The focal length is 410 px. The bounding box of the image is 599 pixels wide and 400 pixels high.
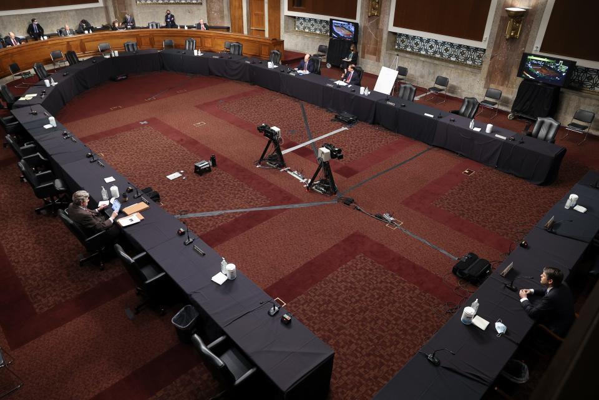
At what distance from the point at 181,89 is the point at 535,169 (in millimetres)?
11528

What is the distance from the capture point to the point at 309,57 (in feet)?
48.9

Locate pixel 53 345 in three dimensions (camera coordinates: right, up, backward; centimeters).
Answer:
(-339, -200, -566)

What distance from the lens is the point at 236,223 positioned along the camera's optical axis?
26.4 feet

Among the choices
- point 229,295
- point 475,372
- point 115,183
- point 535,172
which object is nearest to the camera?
point 475,372

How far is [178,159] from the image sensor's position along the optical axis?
10.2m

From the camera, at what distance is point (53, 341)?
5.72 meters

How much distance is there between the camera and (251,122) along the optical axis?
12242 mm

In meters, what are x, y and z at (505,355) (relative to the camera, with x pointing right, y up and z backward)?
(2.33, -1.75, -4.66)

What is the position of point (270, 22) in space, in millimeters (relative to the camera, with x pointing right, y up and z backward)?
(-1413, 8617, -20062)

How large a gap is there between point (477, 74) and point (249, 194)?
31.0 feet

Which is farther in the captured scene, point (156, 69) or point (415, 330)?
point (156, 69)

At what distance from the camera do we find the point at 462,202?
28.9ft

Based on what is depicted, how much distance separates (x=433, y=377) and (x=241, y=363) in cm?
211

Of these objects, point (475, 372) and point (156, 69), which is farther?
point (156, 69)

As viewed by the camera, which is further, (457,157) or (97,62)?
(97,62)

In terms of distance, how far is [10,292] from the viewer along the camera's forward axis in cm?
645

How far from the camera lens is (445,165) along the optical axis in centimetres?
1020

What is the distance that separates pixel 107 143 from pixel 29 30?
10.4 m

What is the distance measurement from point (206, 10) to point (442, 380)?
21.7 meters

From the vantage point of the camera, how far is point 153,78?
16.0m

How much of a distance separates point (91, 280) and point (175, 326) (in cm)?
218

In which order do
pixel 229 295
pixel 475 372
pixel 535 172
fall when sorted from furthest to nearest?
pixel 535 172 → pixel 229 295 → pixel 475 372
